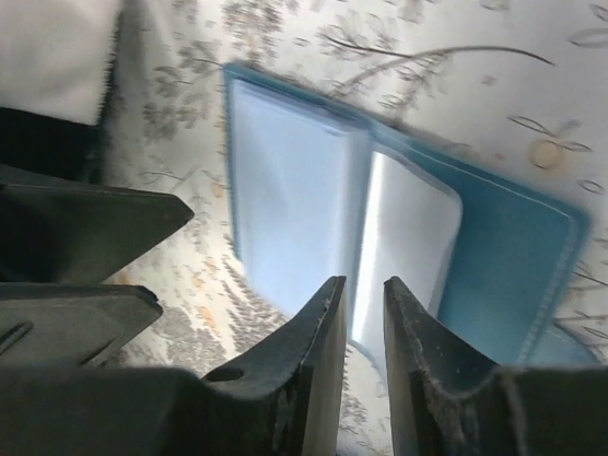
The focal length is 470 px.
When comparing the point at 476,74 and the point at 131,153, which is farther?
the point at 131,153

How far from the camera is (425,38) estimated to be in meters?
0.136

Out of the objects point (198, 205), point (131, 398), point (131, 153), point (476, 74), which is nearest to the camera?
point (131, 398)

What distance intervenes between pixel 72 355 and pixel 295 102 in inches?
4.57

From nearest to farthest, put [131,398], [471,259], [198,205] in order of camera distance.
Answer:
[131,398] < [471,259] < [198,205]

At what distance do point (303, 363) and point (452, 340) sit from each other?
0.029 meters

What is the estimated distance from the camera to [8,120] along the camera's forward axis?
24.2 cm

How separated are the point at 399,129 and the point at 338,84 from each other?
0.030 m

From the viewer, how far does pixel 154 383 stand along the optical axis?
0.034 metres

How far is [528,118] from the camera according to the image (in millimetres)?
120

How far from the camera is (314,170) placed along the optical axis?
7.14 inches

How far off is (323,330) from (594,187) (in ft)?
0.260

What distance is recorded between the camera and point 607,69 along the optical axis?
0.102 meters

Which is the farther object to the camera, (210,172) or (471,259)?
(210,172)

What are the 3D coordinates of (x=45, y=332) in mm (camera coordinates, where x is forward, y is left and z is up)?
(155, 78, -32)

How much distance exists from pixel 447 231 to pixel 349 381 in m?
0.114

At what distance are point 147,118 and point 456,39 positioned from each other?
0.211 metres

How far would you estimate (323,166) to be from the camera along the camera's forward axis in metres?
0.177

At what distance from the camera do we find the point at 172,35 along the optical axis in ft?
0.781

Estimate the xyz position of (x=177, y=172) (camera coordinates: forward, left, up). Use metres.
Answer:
(0.287, 0.072, 0.032)

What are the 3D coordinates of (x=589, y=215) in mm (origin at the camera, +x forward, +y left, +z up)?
(117, -76, 3)

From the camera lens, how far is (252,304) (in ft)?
0.908
